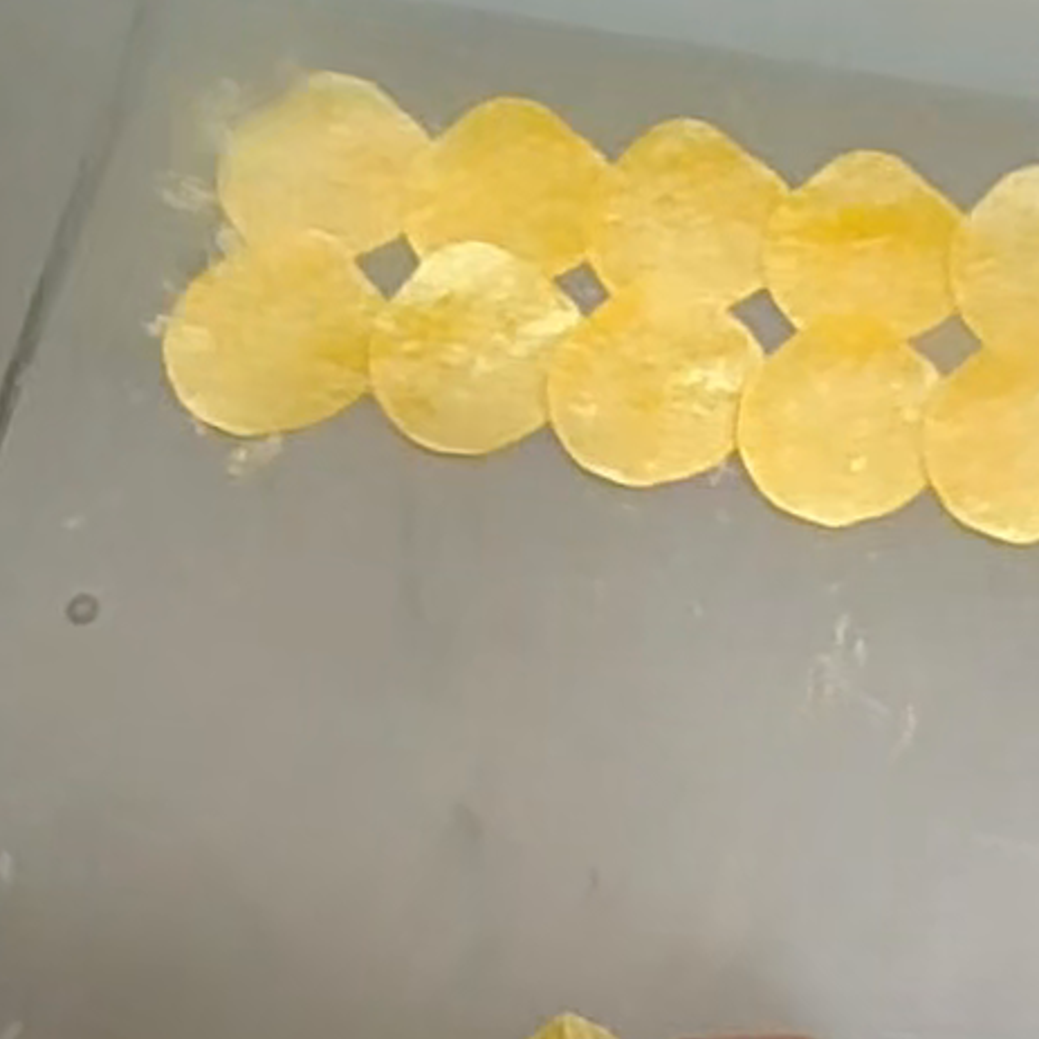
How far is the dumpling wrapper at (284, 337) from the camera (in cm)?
61.4
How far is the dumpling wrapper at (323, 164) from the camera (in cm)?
63.6
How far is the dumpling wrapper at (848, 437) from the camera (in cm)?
61.4
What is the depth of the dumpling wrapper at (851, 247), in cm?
64.3
